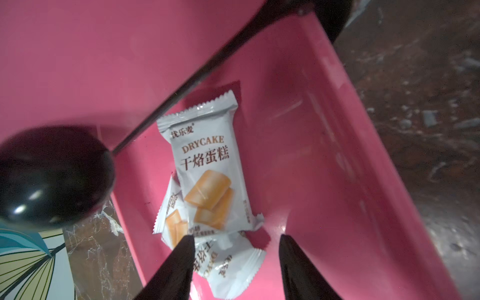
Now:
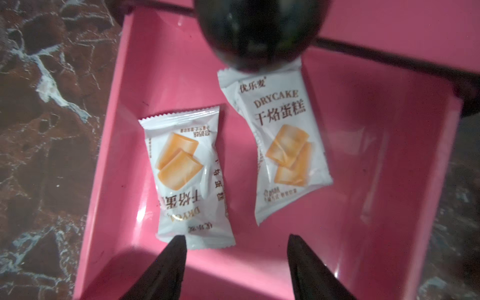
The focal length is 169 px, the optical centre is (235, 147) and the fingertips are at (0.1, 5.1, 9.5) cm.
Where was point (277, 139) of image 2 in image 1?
[198, 184]
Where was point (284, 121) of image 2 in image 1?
[207, 167]
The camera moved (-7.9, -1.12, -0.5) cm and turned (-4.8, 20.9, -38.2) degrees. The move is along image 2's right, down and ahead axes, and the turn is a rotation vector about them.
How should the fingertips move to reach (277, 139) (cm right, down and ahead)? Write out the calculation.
Same point in image 1: (198, 184)
Lens distortion: small
Without the rotation = (198, 184) rotated by (4.8, -20.9, 38.2) degrees = (116, 117)
Shift in x = 116 − 277 = -161 px
Pixels from centre = 116 − 235 = -119 px
Depth = (focal length × move right − pixels from centre × move ahead) ÷ shift = (169 × (-7.9) − (-119) × (-0.5)) ÷ (-161) = (-1335.1 − 59.5) ÷ (-161) = -1394.6 ÷ (-161) = 8.7 cm
Right of the camera = (x − centre x) × depth ÷ focal length = (277 − 235) × 8.7 ÷ 169 = 2.2 cm
Down from the camera = (y − centre y) × depth ÷ focal length = (139 − 147) × 8.7 ÷ 169 = -0.4 cm
Offset = (right, down, depth) − fingertips = (2.2, -0.4, 8.7) − (0.1, 5.1, 9.5) = (2.1, -5.5, -0.8) cm
Between the fingers? no
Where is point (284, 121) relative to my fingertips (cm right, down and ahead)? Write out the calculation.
Same point in image 1: (207, 167)
Lens distortion: small
Without the rotation = (207, 167) rotated by (4.8, -20.9, 38.2) degrees = (138, 109)
Shift in x = 138 − 284 = -146 px
Pixels from centre = 138 − 235 = -97 px
Depth = (focal length × move right − pixels from centre × move ahead) ÷ shift = (169 × (-7.9) − (-97) × (-0.5)) ÷ (-146) = (-1335.1 − 48.5) ÷ (-146) = -1383.6 ÷ (-146) = 9.5 cm
Right of the camera = (x − centre x) × depth ÷ focal length = (284 − 235) × 9.5 ÷ 169 = 2.8 cm
Down from the camera = (y − centre y) × depth ÷ focal length = (121 − 147) × 9.5 ÷ 169 = -1.5 cm
Offset = (right, down, depth) − fingertips = (2.8, -1.5, 9.5) − (0.1, 5.1, 9.5) = (2.7, -6.6, 0.0) cm
Between the fingers? no
